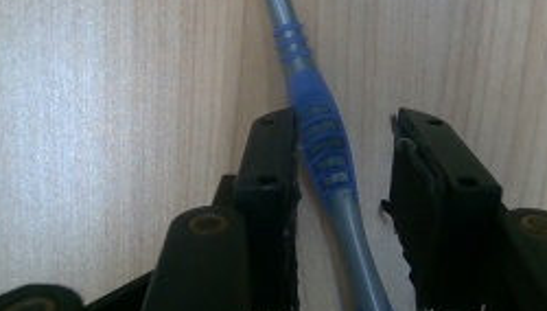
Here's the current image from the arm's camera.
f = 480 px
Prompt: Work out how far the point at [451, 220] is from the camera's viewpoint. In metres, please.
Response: 0.074 meters

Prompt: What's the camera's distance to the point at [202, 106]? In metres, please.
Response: 0.128 meters

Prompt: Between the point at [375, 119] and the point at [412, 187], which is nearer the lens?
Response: the point at [412, 187]

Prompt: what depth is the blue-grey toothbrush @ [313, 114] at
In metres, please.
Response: 0.117 meters

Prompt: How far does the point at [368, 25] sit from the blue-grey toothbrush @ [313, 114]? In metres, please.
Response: 0.033 meters

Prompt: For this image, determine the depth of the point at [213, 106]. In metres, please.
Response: 0.129 meters

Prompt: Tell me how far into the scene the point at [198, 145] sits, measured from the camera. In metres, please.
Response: 0.130 meters

